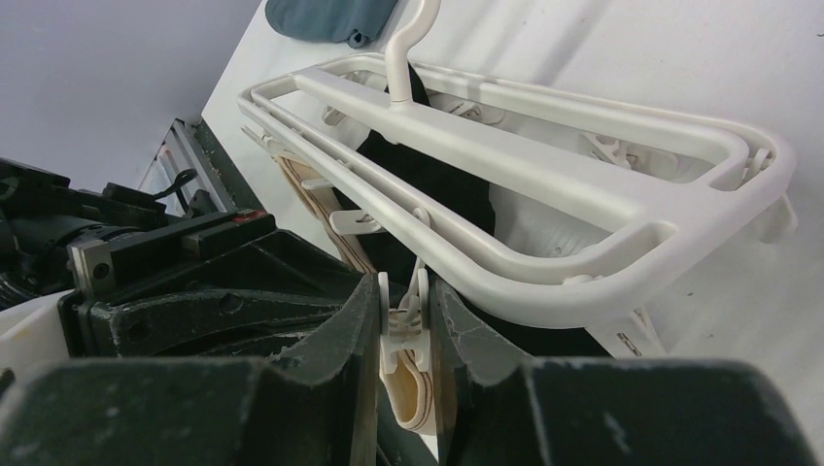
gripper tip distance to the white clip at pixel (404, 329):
0.017 m
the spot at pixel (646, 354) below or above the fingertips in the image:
below
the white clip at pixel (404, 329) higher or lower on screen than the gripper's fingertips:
lower
